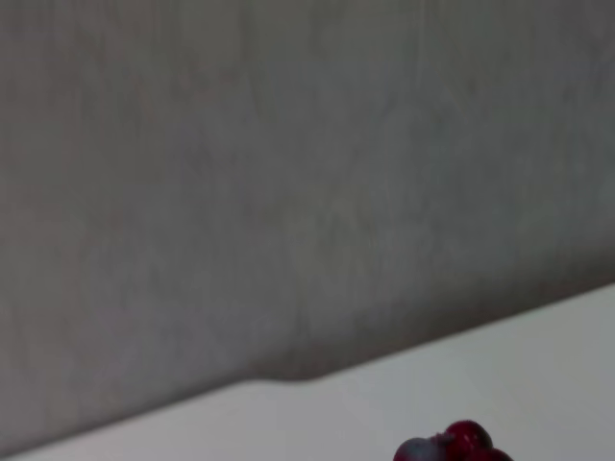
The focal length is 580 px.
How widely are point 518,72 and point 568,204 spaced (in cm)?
13.1

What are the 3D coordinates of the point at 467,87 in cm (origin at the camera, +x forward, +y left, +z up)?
(42.8, -12.1, 10.6)

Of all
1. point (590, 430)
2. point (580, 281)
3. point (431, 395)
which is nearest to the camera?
point (590, 430)

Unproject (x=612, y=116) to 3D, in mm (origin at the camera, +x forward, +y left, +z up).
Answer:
(479, -252, 94)

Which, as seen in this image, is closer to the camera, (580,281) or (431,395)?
(431,395)

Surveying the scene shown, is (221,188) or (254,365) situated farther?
(254,365)

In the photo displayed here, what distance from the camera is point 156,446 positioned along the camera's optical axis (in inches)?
17.00

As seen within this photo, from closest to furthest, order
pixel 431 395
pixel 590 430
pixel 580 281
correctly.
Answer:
pixel 590 430
pixel 431 395
pixel 580 281

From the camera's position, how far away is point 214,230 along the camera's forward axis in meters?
0.415

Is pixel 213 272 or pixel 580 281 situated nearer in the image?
pixel 213 272

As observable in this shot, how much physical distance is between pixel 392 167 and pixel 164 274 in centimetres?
18.3

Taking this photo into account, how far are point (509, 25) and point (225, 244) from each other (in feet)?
0.837

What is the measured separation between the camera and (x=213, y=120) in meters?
0.385

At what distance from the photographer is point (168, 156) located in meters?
0.386

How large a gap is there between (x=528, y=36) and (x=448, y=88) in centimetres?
7.0

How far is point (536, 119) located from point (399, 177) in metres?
0.119

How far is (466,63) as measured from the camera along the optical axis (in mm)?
420

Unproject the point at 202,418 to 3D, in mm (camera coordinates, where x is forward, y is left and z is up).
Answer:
(451, 76, -142)

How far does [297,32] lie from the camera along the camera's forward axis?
0.377m

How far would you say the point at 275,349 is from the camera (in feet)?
1.543

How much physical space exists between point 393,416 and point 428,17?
0.281 meters

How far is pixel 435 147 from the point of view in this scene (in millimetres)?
439

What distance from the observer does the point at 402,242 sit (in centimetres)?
46.3
